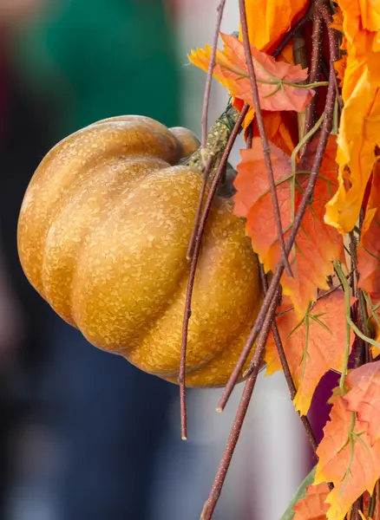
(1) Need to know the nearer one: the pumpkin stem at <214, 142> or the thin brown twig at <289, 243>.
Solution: That would be the thin brown twig.
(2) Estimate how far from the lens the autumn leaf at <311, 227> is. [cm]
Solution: About 55.7 cm.
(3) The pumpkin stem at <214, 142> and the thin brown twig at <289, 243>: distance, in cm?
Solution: I'd say 14.7 cm.
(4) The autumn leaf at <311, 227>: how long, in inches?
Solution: Around 3.4 in, longest side.
